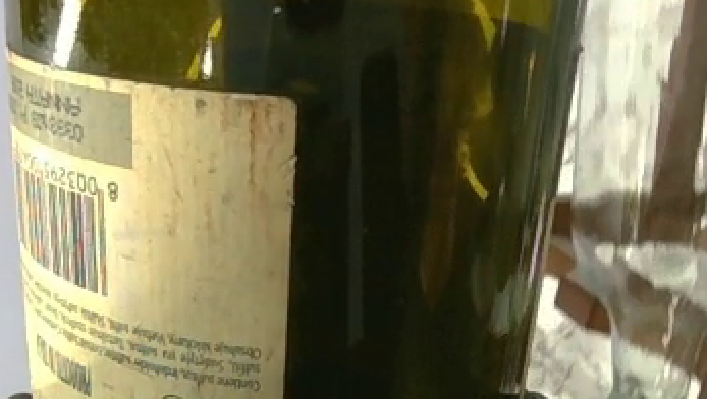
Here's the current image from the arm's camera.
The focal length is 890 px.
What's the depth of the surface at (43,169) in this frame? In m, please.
0.100 m

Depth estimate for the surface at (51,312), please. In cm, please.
10.5 cm

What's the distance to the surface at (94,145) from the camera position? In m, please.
0.095 m

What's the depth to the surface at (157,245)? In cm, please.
9.5 cm

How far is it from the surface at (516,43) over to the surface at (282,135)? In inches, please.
1.1 in

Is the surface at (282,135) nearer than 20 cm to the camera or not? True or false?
true

